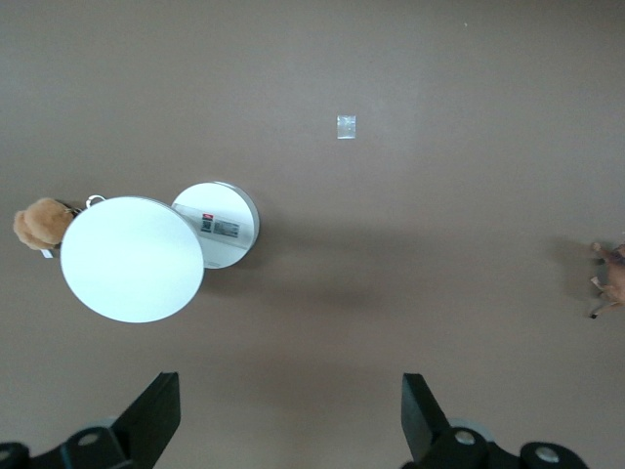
Estimate depth: point x=243, y=453. [millimeters]
620
Say the depth of point x=416, y=93. [millimeters]
494
Find the distance between point x=290, y=322 and the camera. [millimeters]
568
In this picture, how far from the camera is point x=46, y=279? [millimeters]
569
Find the distance between point x=562, y=163 and the camera. [millimeters]
506
Point x=258, y=281: more than 1000 mm from the lens or not? Return a boolean.
false
